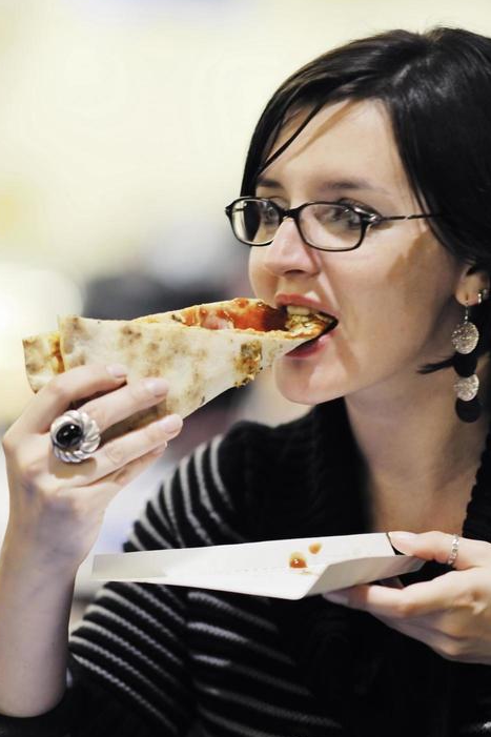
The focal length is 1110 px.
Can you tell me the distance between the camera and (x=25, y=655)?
4.62 feet

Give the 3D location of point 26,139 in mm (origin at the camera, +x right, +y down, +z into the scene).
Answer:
(-602, -631, 3116)

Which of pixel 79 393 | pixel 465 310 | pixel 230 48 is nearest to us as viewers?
pixel 79 393

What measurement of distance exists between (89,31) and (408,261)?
6.36 ft

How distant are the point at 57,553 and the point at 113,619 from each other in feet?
1.18

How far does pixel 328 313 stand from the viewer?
4.89 ft

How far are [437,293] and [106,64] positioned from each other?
1.87 m

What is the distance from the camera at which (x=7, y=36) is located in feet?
10.3

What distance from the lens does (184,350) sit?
55.8 inches

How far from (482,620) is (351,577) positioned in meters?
0.16

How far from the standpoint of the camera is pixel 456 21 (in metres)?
3.15

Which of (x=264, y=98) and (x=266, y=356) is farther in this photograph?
(x=264, y=98)

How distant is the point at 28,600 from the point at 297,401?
43cm

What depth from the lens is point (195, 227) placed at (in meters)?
3.14

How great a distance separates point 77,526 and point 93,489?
6 centimetres

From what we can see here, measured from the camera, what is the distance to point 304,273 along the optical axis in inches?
58.8

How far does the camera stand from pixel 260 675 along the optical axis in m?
1.60

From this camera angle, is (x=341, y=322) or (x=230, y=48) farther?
(x=230, y=48)

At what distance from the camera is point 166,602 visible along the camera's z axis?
5.56ft

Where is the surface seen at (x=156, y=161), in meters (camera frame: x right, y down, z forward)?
(-0.25, -0.57, 3.12)

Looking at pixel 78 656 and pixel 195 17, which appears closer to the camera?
pixel 78 656

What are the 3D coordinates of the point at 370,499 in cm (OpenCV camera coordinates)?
(19, 20, 172)

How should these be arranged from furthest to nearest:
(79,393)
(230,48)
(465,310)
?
(230,48)
(465,310)
(79,393)
